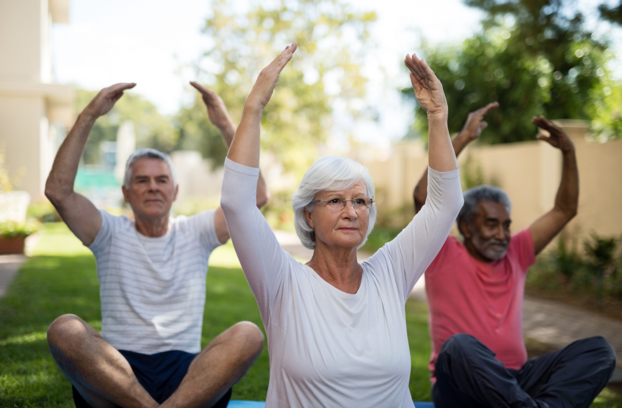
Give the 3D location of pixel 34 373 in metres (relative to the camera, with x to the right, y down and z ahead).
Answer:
(-1.79, 1.10, 3.60)

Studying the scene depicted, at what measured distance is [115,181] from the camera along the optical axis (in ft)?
136

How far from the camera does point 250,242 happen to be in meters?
1.84

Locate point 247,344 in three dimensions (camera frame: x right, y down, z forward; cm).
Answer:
(-29, 65, 255)

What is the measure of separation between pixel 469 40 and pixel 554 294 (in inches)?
328

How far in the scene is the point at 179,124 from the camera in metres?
38.2

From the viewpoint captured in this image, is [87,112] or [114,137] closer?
[87,112]

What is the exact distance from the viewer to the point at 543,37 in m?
6.47

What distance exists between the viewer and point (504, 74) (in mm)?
13133

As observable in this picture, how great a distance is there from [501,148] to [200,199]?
1528 centimetres

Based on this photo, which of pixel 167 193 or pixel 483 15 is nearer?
pixel 167 193

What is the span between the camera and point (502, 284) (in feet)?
9.98

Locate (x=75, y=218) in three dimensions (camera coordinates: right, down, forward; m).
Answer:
(-1.14, 0.07, 2.71)

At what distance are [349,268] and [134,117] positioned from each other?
54.4m

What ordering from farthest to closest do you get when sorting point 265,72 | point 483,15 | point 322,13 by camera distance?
point 322,13 → point 483,15 → point 265,72

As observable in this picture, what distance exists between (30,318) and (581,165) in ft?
25.1

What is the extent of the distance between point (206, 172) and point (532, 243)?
30630 millimetres

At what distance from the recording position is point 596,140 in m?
9.42

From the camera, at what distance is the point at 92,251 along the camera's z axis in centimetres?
279

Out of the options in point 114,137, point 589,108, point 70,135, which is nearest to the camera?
point 70,135

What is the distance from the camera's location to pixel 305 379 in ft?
6.37

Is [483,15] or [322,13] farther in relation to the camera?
[322,13]

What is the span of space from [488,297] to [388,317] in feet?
3.52
